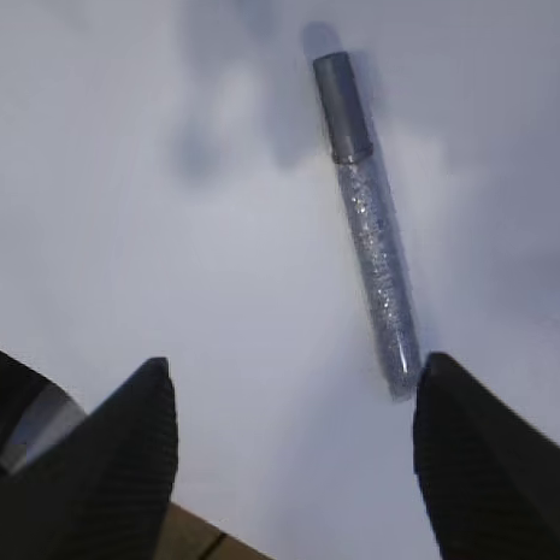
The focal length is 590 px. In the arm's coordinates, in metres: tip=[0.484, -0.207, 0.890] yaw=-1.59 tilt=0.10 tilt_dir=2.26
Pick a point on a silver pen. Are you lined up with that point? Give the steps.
Silver pen: at (369, 212)
Where the gripper would land: (309, 191)
Error right in the picture ≈ 0.020 m
Error up in the picture ≈ -0.002 m
Picture right, in the arm's axes = (cos(yaw), sin(yaw)) = (cos(-1.59), sin(-1.59)) = (-0.019, -1.000)
Picture up, in the arm's axes = (-sin(yaw), cos(yaw)) = (1.000, -0.019)
Move = error right * picture right + error up * picture up = 0.020 * (-0.019, -1.000) + (-0.002) * (1.000, -0.019) = (-0.002, -0.020) m
Target = tip + move = (0.484, -0.207) + (-0.002, -0.020) = (0.482, -0.227) m
Distance to move = sqrt((-0.002)^2 + (-0.020)^2) = 0.02010 m
Lined up (within 0.02 m)? 0.02010 >= 0.02, so no
